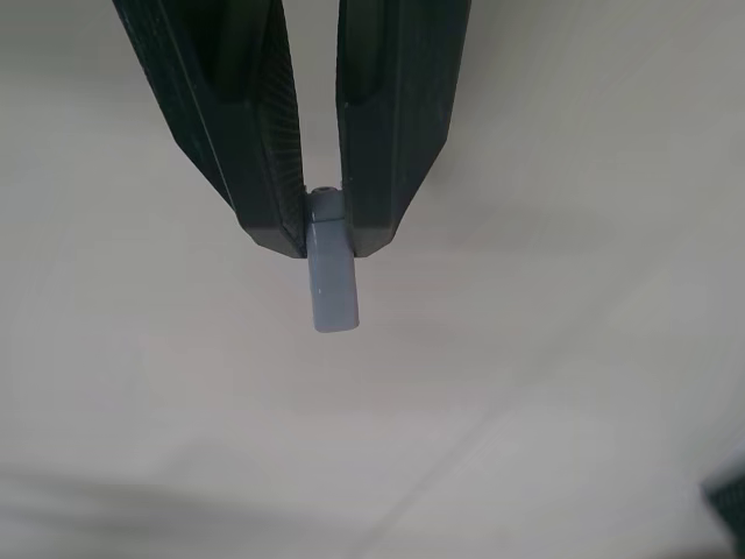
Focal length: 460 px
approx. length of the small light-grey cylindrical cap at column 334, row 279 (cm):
3
